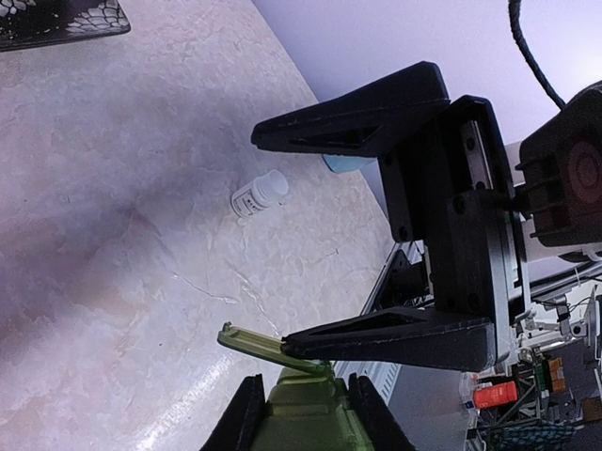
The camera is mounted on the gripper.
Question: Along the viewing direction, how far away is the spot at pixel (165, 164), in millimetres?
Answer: 308mm

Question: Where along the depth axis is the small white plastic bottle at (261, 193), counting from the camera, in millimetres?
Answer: 337mm

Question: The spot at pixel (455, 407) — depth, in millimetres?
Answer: 633mm

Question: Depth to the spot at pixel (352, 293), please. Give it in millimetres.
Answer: 480mm

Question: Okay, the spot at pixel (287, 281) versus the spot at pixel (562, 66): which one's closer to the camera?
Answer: The spot at pixel (287, 281)

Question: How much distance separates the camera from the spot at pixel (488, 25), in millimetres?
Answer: 508mm

